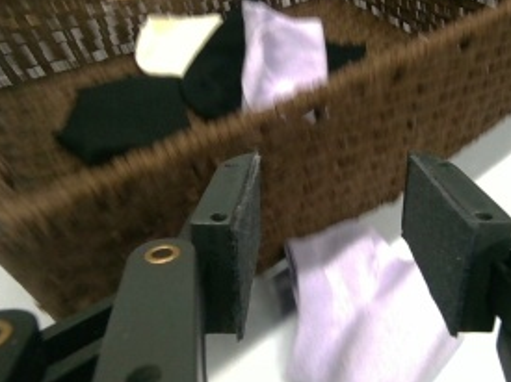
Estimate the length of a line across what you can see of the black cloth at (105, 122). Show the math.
Physical size ≈ 8.9 cm
Edges: (56, 135), (182, 104)
Size in pixels = √((182 − 56)² + (135 − 104)²) = 130 px
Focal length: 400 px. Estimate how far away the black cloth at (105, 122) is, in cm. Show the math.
Distance = focal length × physical size ÷ size in pixels = 400 × 8.9 ÷ 130 = 27.4 cm
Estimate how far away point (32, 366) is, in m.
0.054
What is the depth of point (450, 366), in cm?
20.0
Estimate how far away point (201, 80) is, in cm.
32.1
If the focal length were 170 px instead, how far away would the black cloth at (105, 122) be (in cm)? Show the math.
Distance = focal length × physical size ÷ size in pixels = 170 × 8.9 ÷ 130 = 11.6 cm
